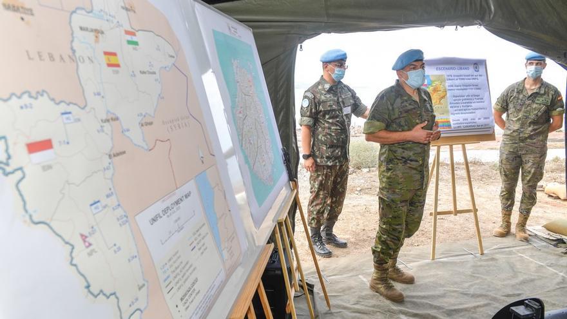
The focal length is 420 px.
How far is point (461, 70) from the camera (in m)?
3.477
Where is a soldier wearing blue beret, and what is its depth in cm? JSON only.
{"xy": [400, 165], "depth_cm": 274.5}
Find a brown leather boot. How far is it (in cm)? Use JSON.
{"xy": [384, 284], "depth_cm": 296.7}
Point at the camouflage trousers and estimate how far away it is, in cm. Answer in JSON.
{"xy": [397, 221], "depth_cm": 278.5}
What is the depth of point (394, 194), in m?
2.756
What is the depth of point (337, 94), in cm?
354.5
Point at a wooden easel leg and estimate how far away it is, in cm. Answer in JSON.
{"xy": [310, 246], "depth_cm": 252.0}
